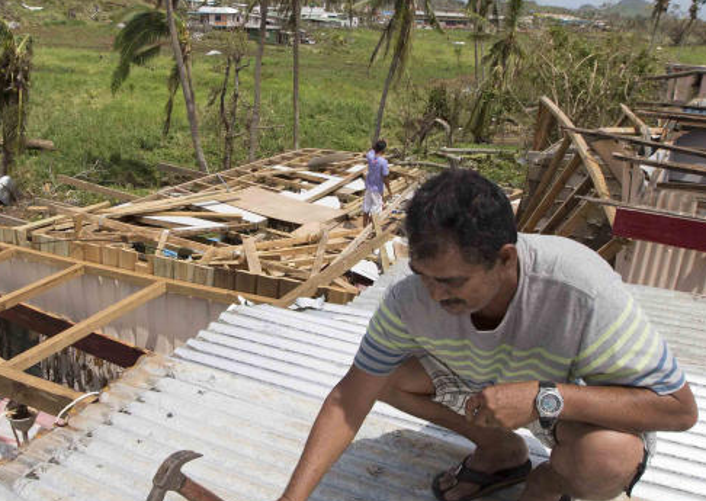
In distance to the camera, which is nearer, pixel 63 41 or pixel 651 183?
pixel 651 183

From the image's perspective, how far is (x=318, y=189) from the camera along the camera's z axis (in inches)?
509

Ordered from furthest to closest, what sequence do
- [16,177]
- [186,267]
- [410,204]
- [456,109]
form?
[456,109] > [16,177] > [186,267] > [410,204]

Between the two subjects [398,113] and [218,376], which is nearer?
[218,376]

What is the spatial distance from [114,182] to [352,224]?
1079cm

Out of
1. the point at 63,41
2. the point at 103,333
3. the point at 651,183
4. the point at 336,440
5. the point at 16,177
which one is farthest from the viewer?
the point at 63,41

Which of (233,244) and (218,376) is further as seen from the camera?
(233,244)

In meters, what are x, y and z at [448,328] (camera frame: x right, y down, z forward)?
(0.31, 0.27, 2.33)

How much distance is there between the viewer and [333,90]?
3763 cm

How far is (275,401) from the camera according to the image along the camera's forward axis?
359cm

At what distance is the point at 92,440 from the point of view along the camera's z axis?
121 inches

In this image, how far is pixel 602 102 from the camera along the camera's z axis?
997 inches

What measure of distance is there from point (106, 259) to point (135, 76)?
34.5 meters

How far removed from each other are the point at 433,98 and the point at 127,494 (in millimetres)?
27581

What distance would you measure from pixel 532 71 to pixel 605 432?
28194 mm

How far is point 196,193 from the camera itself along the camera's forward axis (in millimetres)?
11881

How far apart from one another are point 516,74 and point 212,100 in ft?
46.7

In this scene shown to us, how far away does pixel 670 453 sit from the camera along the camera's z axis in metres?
3.40

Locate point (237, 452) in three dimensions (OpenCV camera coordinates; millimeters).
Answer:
(-584, 994, 3110)

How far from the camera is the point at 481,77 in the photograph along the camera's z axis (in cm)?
3353

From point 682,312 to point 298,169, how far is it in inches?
403

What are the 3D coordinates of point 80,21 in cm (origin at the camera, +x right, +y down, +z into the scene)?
(-2632, -2217, 5751)

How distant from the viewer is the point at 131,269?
6.05 meters
